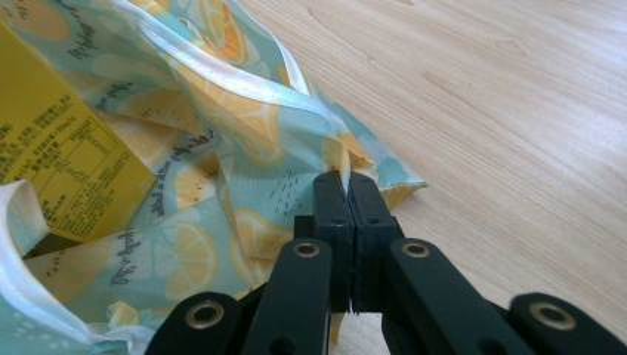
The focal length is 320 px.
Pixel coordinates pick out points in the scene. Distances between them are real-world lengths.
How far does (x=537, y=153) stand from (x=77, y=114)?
0.216 meters

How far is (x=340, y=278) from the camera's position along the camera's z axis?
80 millimetres

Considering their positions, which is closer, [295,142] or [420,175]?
[295,142]

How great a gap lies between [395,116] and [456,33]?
8.4 centimetres

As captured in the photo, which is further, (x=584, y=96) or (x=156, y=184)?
(x=584, y=96)

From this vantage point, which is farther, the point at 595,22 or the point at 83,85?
the point at 595,22

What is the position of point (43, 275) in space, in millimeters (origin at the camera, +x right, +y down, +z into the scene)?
(-103, 37, 122)

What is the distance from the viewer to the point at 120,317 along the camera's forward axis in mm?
116

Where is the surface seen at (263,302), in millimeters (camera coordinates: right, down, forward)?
(-8, 22, 56)

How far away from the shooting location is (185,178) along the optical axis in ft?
0.526

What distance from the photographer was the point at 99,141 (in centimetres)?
11.5

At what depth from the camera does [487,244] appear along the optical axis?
15.6cm

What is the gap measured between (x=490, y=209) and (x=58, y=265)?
19.5 centimetres

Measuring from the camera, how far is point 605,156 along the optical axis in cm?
18.0

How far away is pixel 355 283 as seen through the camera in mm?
82

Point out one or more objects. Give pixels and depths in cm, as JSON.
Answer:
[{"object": "yellow box", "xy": [59, 157], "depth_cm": 10.3}]

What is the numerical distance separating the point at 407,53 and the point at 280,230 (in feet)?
0.483

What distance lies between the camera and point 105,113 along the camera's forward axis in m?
0.171
